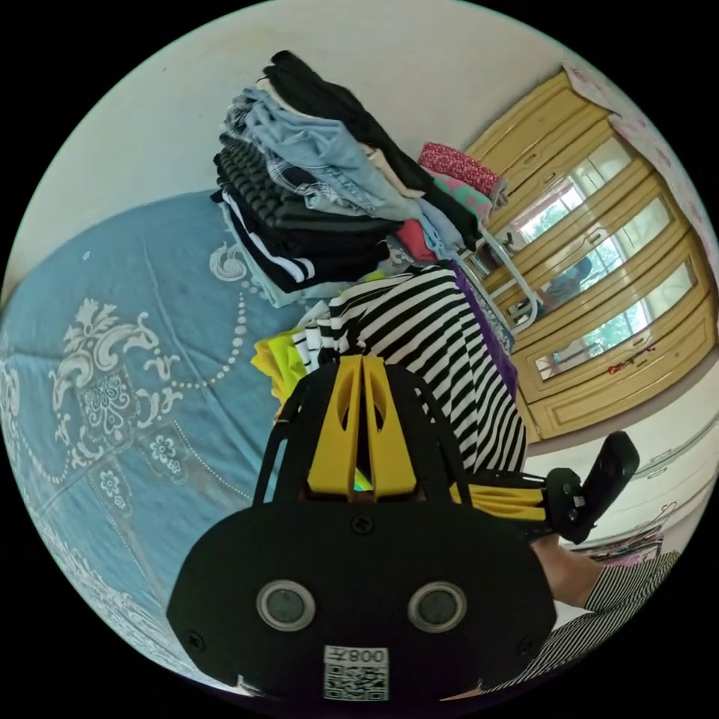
Looking at this photo, what's the depth of pixel (454,523) in centimeters?
=> About 4 centimetres.
Is the distance from the camera to pixel (411,261) greater than the distance to pixel (260,365)?
=> Yep.
Please identify which of pixel (422,260) and pixel (316,523) is nearest the camera.
=> Pixel (316,523).
